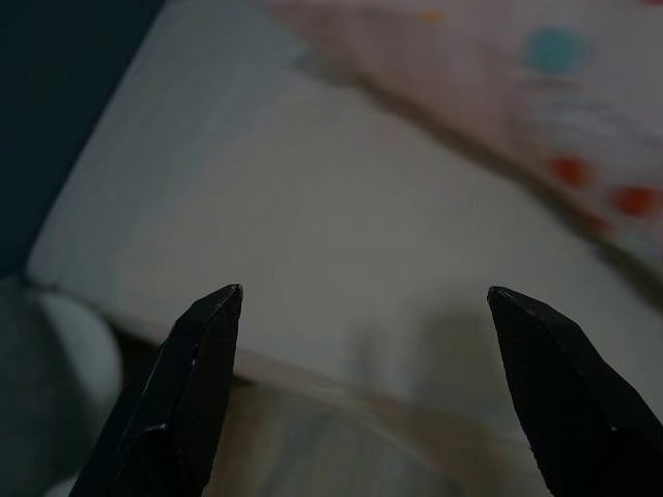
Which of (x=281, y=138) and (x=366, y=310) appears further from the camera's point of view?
(x=281, y=138)

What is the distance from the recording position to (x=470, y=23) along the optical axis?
20.6 centimetres

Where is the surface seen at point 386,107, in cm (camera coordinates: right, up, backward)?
(4.6, 11.6, -36.1)

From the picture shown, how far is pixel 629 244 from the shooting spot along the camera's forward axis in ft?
0.68

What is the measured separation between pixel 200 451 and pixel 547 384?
68 mm

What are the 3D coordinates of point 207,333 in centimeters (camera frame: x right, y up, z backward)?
(-2.5, -1.8, -8.5)

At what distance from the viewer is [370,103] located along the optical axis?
0.38 m

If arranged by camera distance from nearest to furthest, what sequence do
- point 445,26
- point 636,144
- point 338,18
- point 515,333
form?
1. point 515,333
2. point 636,144
3. point 445,26
4. point 338,18

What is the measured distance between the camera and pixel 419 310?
27.1 centimetres

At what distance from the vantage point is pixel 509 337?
0.10 m

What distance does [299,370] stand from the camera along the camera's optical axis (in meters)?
0.30

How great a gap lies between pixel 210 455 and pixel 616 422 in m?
0.07

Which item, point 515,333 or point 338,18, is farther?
point 338,18

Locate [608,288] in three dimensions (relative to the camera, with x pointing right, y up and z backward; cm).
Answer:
(14.6, -2.4, -22.4)

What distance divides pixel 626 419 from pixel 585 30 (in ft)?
0.54

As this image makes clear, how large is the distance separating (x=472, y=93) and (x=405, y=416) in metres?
0.19

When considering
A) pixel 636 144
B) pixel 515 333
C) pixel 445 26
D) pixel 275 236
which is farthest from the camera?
pixel 275 236

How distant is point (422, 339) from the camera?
0.26 meters

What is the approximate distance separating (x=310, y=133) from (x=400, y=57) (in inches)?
6.40

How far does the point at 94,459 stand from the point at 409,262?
24.4 centimetres

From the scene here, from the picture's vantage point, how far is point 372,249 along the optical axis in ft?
1.02

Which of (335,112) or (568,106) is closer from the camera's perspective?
(568,106)

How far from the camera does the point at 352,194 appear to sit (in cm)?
34.1
